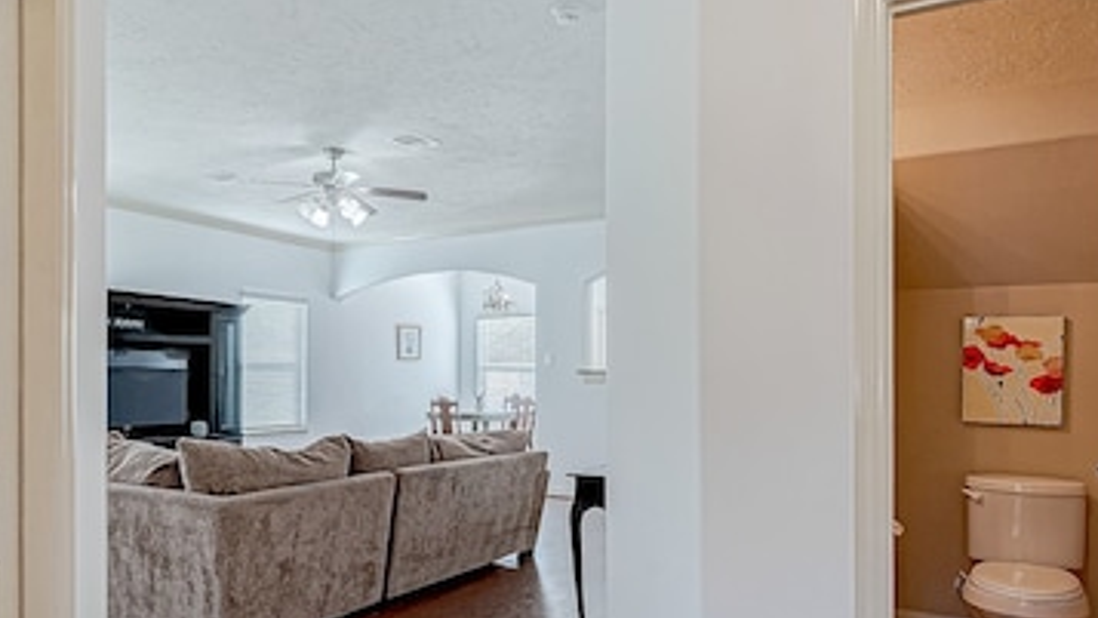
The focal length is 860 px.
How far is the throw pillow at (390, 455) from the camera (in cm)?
407.0
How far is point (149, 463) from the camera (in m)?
3.616
